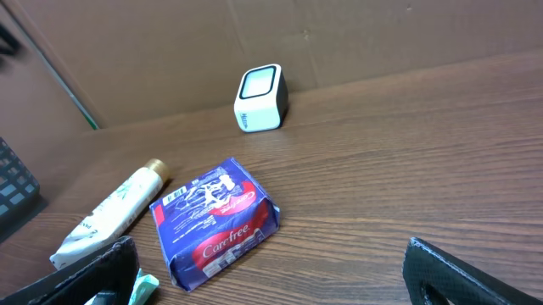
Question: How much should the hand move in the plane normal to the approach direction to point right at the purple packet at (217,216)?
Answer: You'd move 5.6 centimeters left and 11.5 centimeters down.

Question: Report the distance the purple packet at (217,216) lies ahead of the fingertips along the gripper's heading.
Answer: About 16.7 centimeters.

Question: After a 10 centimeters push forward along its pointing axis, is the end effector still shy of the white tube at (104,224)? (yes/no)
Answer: yes

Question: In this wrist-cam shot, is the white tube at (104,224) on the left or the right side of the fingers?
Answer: Pretty sure it's left.

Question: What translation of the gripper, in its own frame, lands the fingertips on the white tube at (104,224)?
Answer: It's 23.2 centimeters left, 18.2 centimeters down and 23.2 centimeters forward in the gripper's frame.

